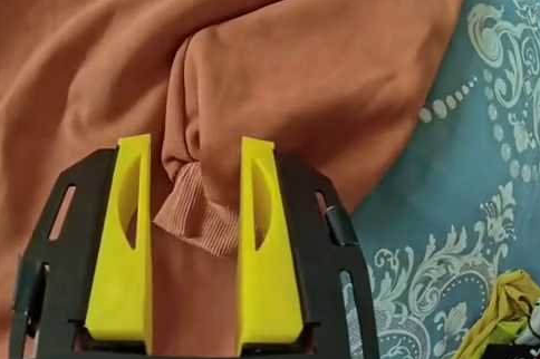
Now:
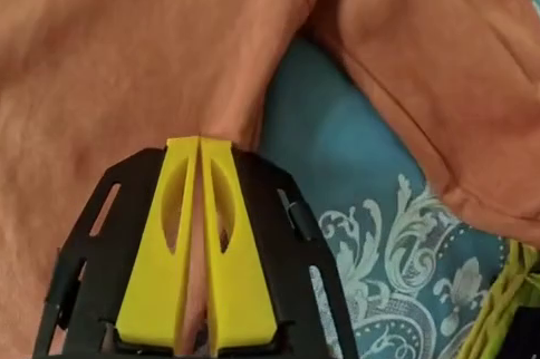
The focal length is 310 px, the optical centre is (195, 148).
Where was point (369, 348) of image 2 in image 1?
[386, 353]
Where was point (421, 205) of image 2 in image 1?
[439, 257]
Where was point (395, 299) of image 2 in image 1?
[410, 319]
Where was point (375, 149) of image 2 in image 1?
[418, 214]
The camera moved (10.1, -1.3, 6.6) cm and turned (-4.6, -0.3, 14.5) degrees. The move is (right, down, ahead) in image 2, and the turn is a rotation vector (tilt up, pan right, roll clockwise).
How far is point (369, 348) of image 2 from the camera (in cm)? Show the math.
Same point in image 1: (386, 353)
Lens distortion: too large to triangulate
Depth ≈ 16.3 cm
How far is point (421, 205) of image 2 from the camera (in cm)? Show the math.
Same point in image 1: (439, 257)
Lens distortion: too large to triangulate
Depth ≈ 16.6 cm
